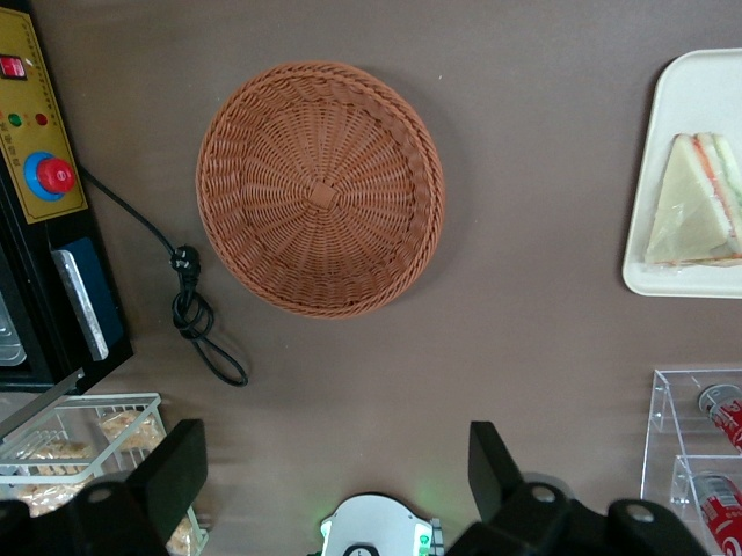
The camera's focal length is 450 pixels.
How much lateral travel brings the tool tip in line with the empty basket at column 321, row 188?
Answer:
4.9 cm to the left
How far ahead of the fingertips is the empty basket at column 321, row 188, measured along the gripper's pointing direction?
Answer:
40.3 cm
Would you say the end effector should go up or down, in its camera view, to point directly at the empty basket at column 321, row 188?
Answer:
Up
